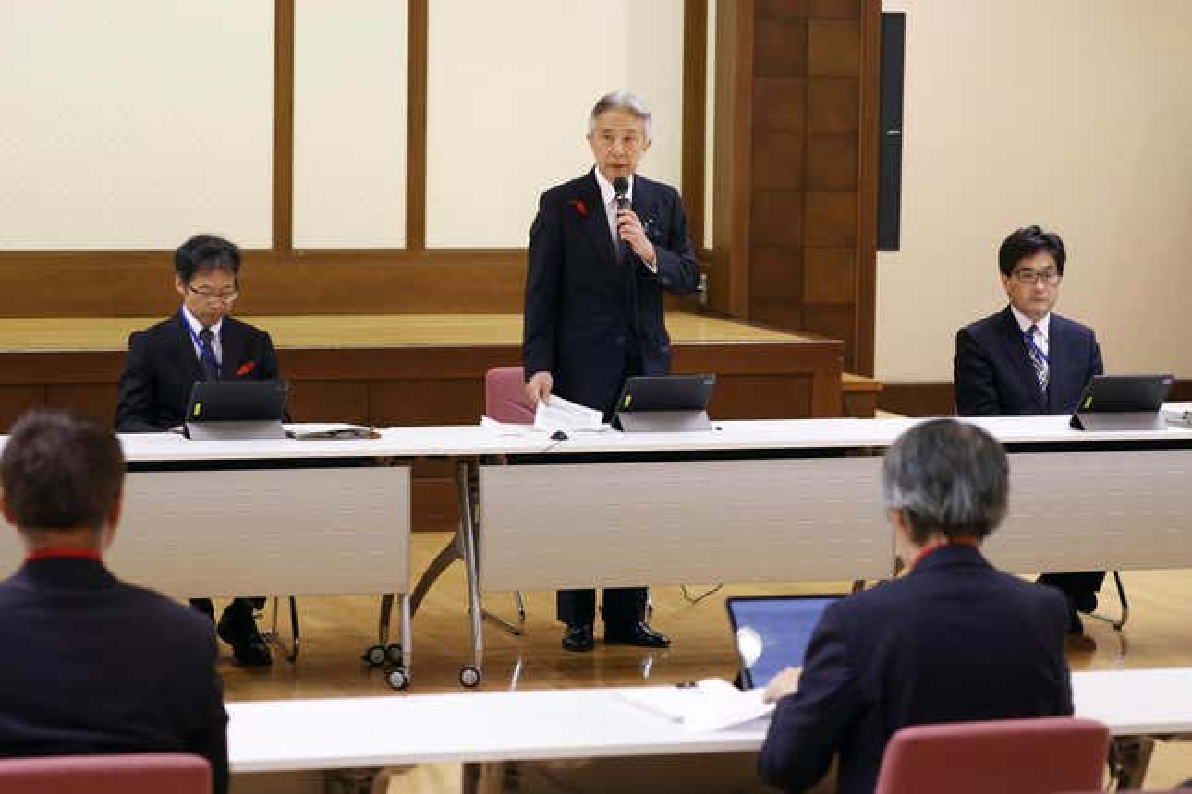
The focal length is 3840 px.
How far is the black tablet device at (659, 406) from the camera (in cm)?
1036.2
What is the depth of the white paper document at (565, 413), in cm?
1028.0
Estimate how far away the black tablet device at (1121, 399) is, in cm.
1062.0
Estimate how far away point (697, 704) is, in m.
5.55
